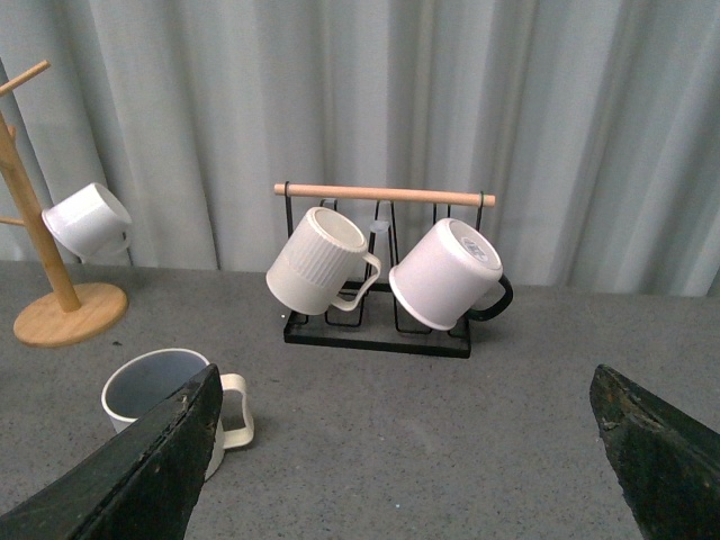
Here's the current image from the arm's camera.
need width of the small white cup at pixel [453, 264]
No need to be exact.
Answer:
11 centimetres
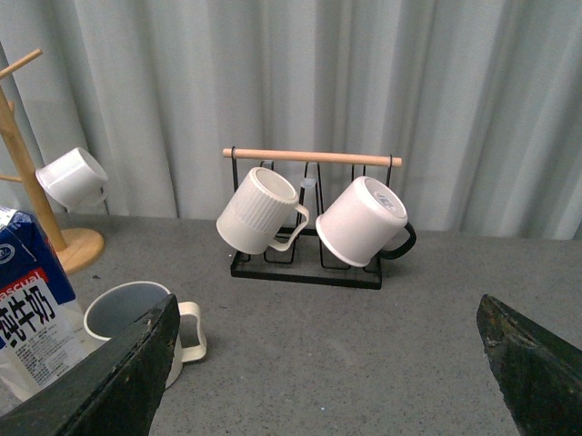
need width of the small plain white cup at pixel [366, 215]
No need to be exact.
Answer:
11 centimetres
